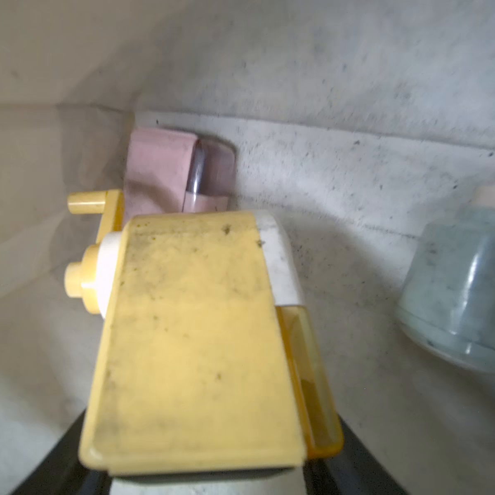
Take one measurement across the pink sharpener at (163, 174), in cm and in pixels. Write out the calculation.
Real size ≈ 8.0 cm
Edge pixels: (124, 175), (236, 173)
Size in the image = sqrt((236 - 124)^2 + (175 - 173)^2) = 112 px
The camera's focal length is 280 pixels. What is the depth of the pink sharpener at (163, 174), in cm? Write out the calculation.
Distance = focal length * real size / size in the image = 280 * 8.0 / 112 = 20.0 cm
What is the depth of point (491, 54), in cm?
11.8
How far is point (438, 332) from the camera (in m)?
0.14
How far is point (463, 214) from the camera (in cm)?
14.4
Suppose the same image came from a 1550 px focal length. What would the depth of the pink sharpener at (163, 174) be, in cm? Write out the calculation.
Distance = focal length * real size / size in the image = 1550 * 8.0 / 112 = 110.7 cm
